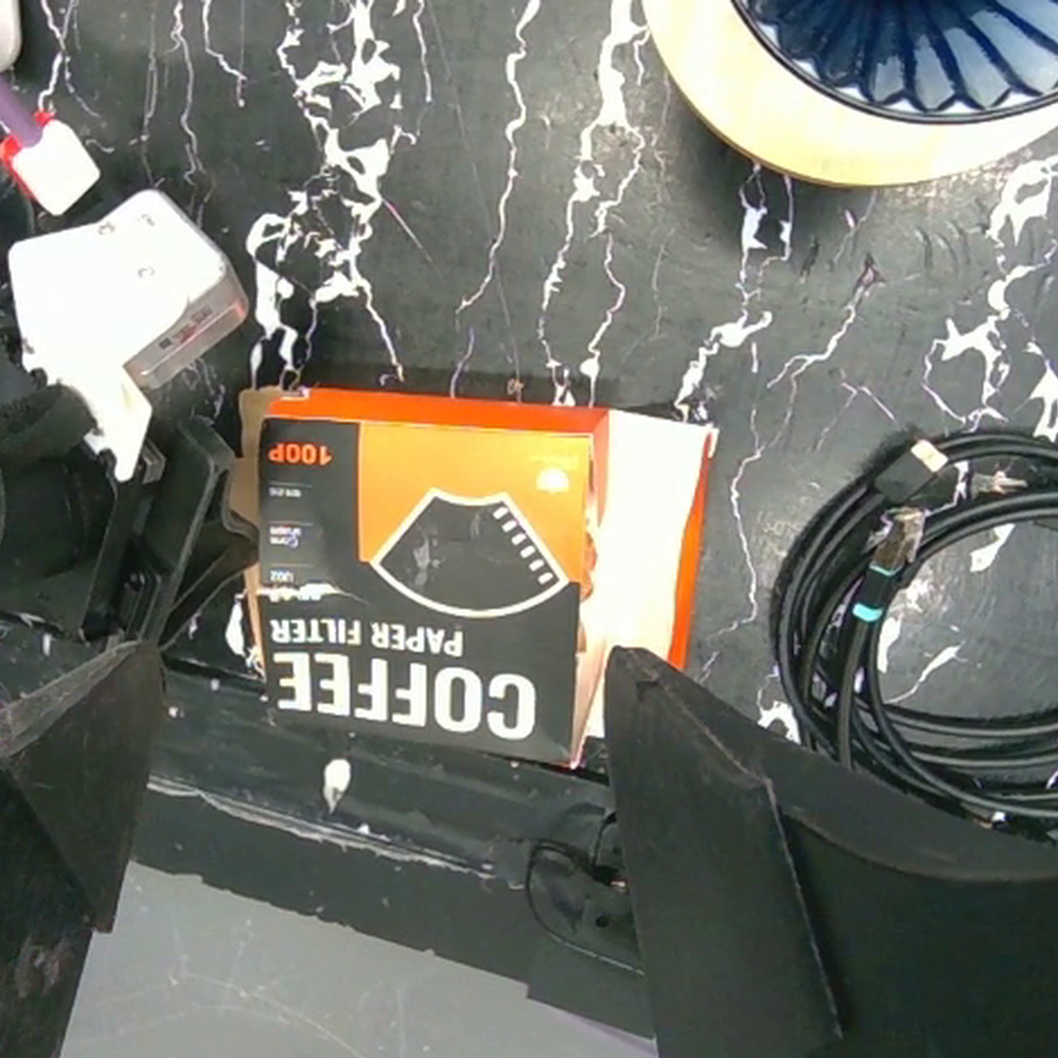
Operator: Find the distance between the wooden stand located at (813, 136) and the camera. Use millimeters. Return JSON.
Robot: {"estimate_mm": 229}
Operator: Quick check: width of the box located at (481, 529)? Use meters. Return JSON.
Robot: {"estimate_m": 0.170}
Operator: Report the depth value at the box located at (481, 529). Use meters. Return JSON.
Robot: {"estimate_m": 0.370}
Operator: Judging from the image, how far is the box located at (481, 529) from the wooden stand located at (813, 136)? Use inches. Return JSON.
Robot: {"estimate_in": 7.1}
